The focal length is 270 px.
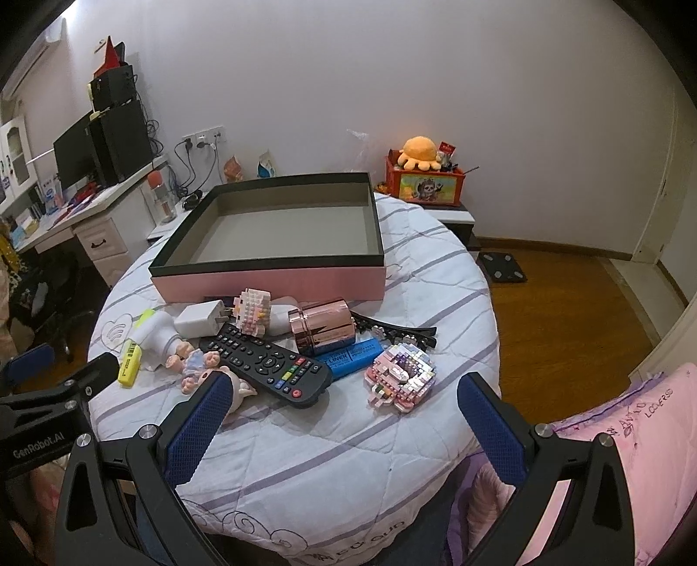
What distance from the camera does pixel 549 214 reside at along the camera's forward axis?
1305 millimetres

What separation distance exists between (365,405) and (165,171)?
1.476 m

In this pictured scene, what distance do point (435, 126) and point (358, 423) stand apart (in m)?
1.288

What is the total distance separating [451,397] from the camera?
0.206 meters

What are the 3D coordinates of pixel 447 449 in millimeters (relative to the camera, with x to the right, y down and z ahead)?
(82, 119, 178)

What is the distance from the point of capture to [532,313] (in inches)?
44.87

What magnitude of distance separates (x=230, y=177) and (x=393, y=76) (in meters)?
0.871

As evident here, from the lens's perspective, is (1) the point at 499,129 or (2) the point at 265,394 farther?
(1) the point at 499,129

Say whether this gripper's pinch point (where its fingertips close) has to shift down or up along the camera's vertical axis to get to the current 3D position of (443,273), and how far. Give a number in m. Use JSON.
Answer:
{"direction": "up", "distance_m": 0.067}

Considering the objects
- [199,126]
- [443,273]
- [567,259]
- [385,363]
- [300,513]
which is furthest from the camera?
[567,259]

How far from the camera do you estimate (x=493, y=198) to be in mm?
1271

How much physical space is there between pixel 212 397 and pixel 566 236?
2.179 metres

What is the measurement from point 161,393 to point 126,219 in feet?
3.455

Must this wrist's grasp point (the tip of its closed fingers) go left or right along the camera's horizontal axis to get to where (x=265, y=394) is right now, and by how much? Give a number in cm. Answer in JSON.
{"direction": "left", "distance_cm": 6.8}

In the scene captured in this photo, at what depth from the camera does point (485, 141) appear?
1039mm

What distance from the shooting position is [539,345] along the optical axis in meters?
1.006

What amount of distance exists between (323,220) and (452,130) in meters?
1.066

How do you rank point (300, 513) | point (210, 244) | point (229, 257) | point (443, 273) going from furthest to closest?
point (210, 244), point (229, 257), point (443, 273), point (300, 513)

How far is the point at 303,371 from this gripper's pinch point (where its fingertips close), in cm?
8.2

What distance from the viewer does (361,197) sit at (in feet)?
1.417

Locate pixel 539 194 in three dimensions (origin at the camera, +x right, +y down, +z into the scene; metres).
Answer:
(1.187, -0.629, 1.215)

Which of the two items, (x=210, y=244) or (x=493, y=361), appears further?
(x=210, y=244)

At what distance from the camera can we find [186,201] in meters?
1.070

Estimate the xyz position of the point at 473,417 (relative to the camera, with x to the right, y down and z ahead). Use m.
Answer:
(0.052, 0.047, 0.091)

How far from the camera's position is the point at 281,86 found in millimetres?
884

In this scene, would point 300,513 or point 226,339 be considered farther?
point 226,339

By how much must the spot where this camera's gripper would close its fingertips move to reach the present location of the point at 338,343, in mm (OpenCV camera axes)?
(-5, 2, 101)
